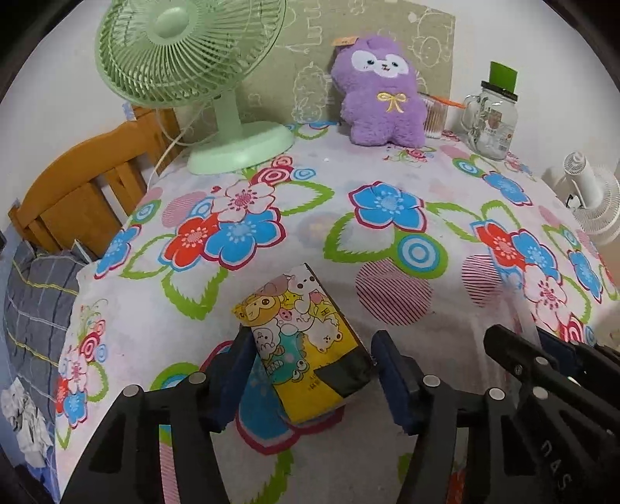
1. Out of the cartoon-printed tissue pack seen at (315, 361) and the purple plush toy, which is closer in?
the cartoon-printed tissue pack
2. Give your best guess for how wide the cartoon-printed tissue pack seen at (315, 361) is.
0.044m
